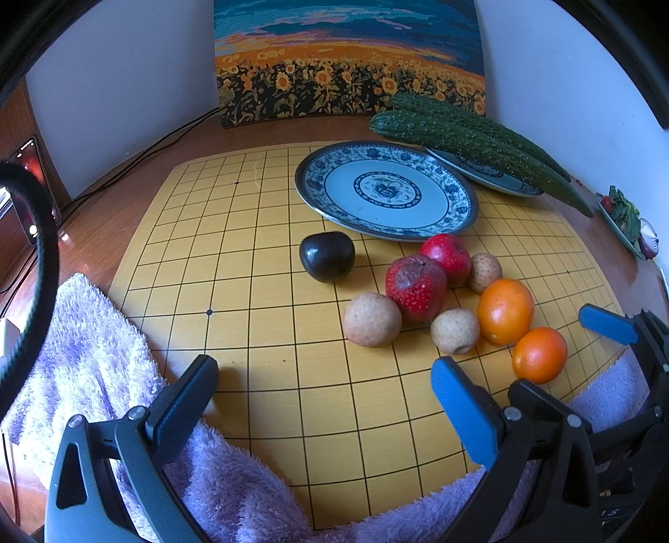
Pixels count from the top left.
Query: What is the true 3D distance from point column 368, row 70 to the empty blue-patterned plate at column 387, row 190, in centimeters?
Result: About 28.6 centimeters
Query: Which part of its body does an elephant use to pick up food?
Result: Its trunk
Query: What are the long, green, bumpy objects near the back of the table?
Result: They are cucumbers.
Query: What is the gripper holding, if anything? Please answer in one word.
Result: Nothing
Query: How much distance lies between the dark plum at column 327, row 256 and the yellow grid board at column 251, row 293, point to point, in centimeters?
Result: About 4.8 centimeters
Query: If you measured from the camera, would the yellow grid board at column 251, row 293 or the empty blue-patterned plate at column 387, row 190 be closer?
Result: The yellow grid board
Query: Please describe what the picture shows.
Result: The picture shows robotic grippers over a yellow grid board on which fruit and blue-patterned plates are arranged, with cucumbers, a fluffy cloth and a sunflower picture around it.
